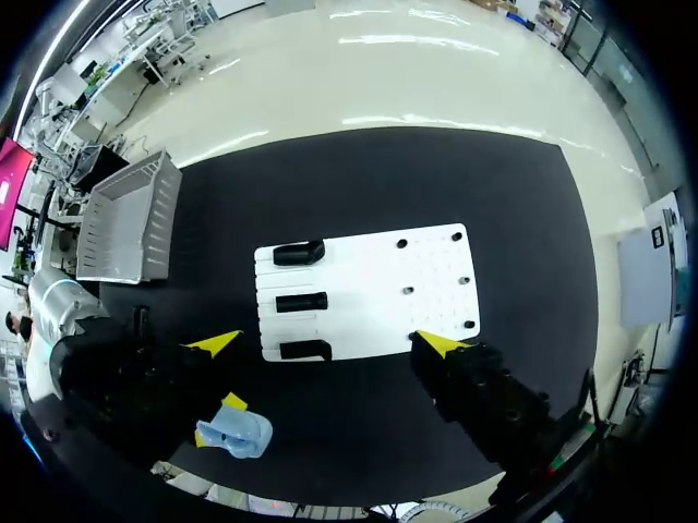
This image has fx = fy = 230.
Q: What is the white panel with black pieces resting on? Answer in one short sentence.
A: The white panel is resting on a black tabletop.
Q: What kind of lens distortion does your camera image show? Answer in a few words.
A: Strong fisheye distortion with dark corners.
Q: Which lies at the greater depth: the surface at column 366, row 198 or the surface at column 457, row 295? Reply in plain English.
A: The surface at column 366, row 198 sits farther back.
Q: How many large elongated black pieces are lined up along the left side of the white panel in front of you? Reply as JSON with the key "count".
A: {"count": 3}
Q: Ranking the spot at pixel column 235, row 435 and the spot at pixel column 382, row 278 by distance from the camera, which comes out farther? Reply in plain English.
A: The spot at pixel column 382, row 278, I'd say.
